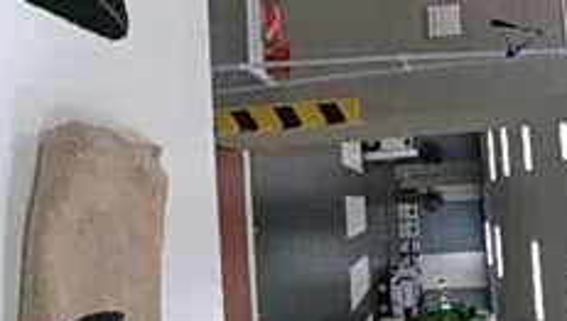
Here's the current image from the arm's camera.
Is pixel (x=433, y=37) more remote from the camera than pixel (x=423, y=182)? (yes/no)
No

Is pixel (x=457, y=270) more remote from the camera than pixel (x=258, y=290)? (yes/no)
Yes

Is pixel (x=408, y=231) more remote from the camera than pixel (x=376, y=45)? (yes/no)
Yes

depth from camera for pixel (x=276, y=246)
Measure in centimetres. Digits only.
369

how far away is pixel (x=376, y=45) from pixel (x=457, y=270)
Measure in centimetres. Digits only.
970

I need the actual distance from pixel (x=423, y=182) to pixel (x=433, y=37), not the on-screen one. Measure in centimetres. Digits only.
929

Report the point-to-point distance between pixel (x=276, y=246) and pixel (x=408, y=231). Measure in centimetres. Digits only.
782

